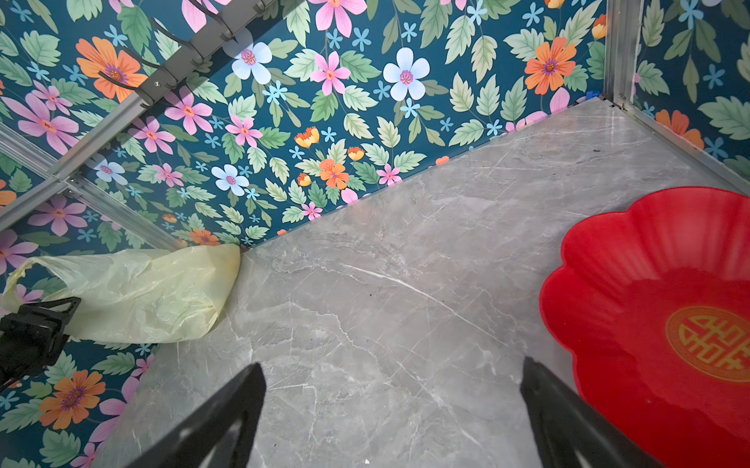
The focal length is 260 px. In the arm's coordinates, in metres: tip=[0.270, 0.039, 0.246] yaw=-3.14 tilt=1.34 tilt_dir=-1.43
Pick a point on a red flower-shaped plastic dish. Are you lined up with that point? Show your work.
Red flower-shaped plastic dish: pixel (644, 301)
Going straight down, the gripper lands: below the image
Gap right in the image: about 0.166 m
Gap up in the image: about 0.117 m
Image right, in the arm's axes = (cos(yaw), sin(yaw)) = (cos(-3.14), sin(-3.14)) = (-1.000, -0.002)
Image up, in the arm's axes = (-sin(yaw), cos(yaw)) = (0.002, -1.000)
Move = gap right * image right + gap up * image up = 0.166 * (-1.000, -0.002) + 0.117 * (0.002, -1.000) = (-0.166, -0.117) m
Target = tip + move = (0.270, 0.039) + (-0.166, -0.117) = (0.104, -0.078) m
Distance to move = sqrt((-0.166)^2 + (-0.117)^2) = 0.203 m
Lined up (within 0.02 m)? 0.203 >= 0.02, so no
